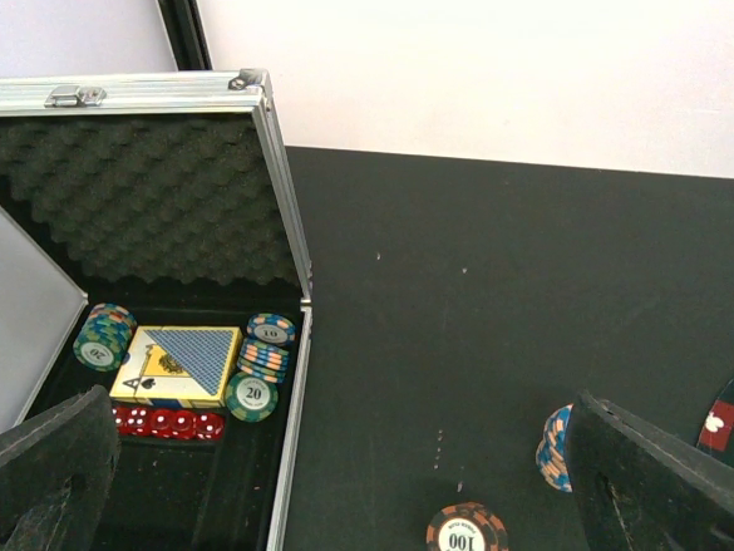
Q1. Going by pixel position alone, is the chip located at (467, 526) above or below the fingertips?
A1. below

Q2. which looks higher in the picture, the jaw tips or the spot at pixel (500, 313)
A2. the spot at pixel (500, 313)

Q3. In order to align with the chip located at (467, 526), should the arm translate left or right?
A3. right

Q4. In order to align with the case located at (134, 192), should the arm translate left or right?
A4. left

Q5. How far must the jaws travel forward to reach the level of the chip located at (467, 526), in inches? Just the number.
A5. 4.7

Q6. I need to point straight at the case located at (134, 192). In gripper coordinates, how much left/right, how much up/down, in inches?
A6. left: 5.6 / down: 1.4

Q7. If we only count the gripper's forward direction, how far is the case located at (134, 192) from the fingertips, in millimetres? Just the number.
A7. 241

